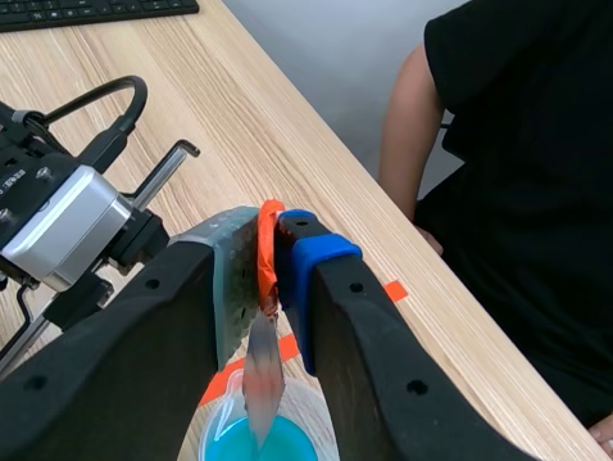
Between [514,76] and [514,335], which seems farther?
[514,335]

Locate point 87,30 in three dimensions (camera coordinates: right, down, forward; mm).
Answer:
(-280, -257, 638)

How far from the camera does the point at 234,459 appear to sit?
1.193 ft

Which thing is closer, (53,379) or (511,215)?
(53,379)

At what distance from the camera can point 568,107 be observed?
56.5cm

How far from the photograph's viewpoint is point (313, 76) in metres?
0.916

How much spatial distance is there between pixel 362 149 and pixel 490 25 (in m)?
0.454

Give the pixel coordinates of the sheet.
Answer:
(263, 379)

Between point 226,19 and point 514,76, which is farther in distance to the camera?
point 226,19

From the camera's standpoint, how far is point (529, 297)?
64.6 centimetres

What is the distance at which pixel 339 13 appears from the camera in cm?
81.9

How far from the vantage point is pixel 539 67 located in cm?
58.9

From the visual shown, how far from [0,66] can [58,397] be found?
632mm

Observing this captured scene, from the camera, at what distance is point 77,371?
0.066m

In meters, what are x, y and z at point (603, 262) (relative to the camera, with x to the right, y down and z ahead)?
(0.355, 0.038, 0.589)

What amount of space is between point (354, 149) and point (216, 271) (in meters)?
0.956

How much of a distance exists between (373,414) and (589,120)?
1.953ft

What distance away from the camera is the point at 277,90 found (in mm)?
651
